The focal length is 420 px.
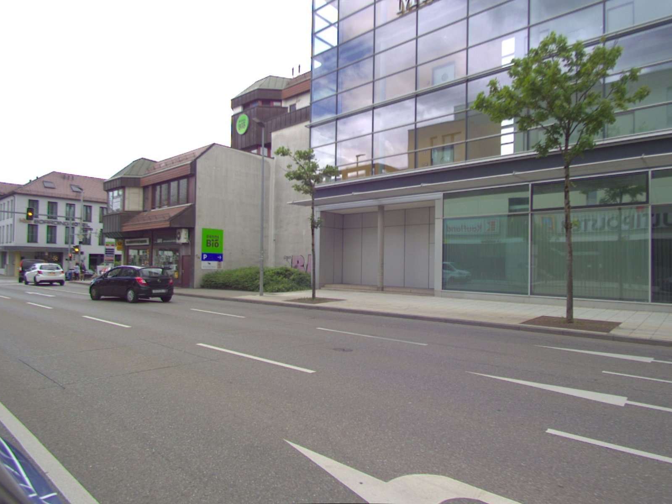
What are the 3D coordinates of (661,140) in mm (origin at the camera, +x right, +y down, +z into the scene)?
(9933, -3311, 12516)

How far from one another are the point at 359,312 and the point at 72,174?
219ft

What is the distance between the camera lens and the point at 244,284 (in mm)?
23093

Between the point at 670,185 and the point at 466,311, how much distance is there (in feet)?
23.7

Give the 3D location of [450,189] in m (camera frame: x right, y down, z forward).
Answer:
(4.89, -2.61, 17.75)

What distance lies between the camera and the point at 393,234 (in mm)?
21543

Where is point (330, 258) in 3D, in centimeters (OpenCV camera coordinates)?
(-31, 35, 2349)

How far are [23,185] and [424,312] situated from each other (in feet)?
254

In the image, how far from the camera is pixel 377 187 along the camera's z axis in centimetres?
1791

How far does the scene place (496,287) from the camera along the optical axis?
15.9 meters

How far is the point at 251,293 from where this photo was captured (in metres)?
19.7

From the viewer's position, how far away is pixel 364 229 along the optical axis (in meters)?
22.8

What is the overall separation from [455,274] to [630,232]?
20.4 feet

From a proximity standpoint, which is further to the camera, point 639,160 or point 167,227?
point 167,227

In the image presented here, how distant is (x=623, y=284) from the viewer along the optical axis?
43.5 ft

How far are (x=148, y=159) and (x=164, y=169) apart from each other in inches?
213

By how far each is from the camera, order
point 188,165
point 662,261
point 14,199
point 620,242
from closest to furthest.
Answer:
point 662,261, point 620,242, point 188,165, point 14,199

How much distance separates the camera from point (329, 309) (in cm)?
1401

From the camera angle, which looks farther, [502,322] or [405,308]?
[405,308]

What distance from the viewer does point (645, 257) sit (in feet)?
41.9

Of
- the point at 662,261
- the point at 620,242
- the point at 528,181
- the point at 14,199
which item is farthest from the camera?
the point at 14,199

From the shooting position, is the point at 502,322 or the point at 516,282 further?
the point at 516,282

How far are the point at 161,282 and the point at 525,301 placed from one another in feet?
43.9
